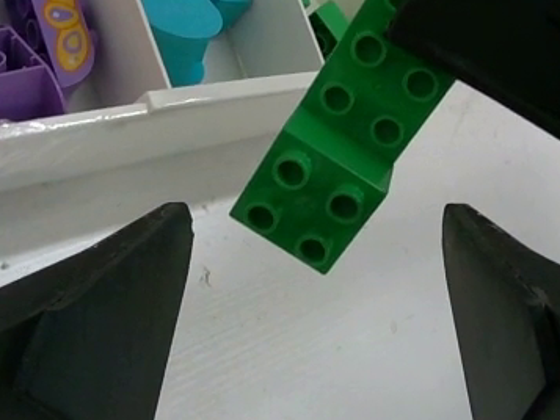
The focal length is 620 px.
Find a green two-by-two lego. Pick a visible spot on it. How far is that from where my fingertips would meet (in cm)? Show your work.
Where the fingertips would meet: at (324, 216), depth ~ 14.9 cm
Green two-by-two lego: at (319, 184), depth ~ 15.5 cm
Ahead = object depth - fingertip depth = 15.5 - 14.9 = 0.6 cm
Right of the fingertips ~ -0.2 cm
Down from the fingertips ~ -0.8 cm
Straight-line distance = sqrt(ahead**2 + right**2 + down**2) = sqrt(0.6**2 + (-0.2)**2 + (-0.8)**2) = 1.0 cm
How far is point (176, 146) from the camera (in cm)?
28.5
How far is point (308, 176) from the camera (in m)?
0.15
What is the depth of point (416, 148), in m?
0.42
